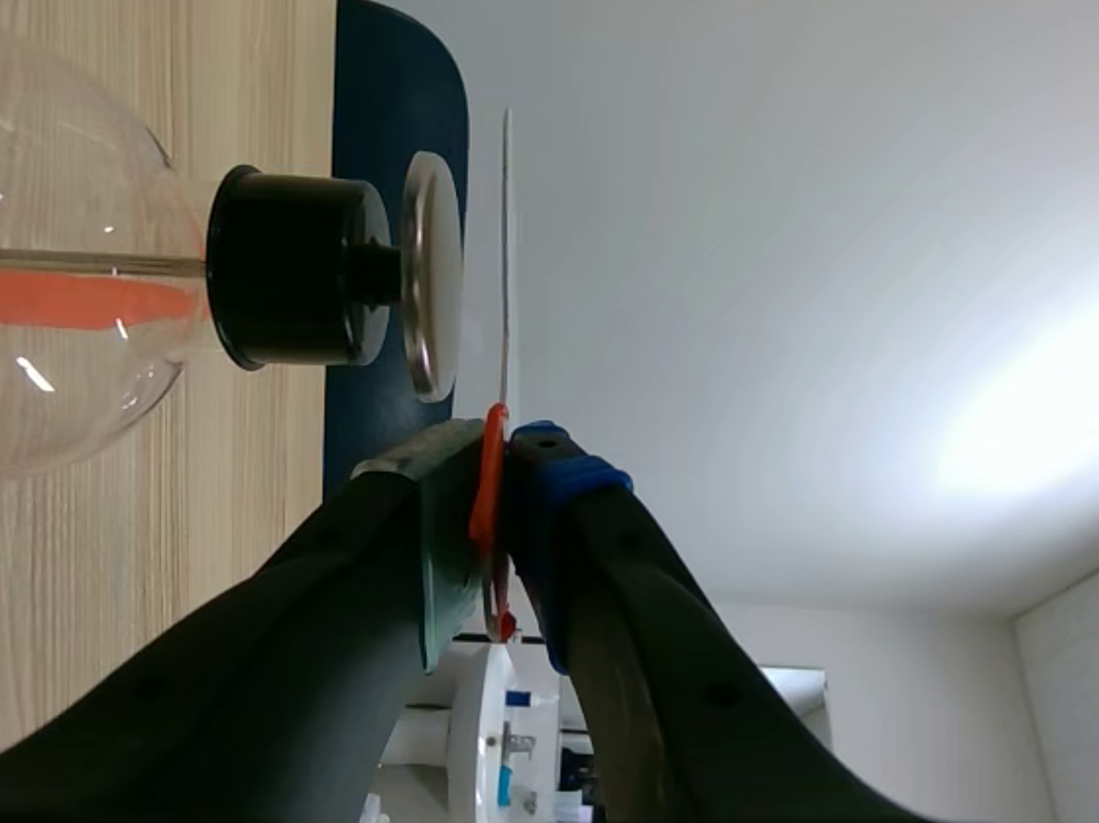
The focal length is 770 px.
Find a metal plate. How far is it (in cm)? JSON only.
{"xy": [431, 275], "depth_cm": 13.3}
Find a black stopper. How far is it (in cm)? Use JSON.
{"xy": [297, 272], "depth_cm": 13.4}
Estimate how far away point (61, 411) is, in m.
0.140
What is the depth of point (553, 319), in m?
1.429
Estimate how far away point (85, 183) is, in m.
0.130
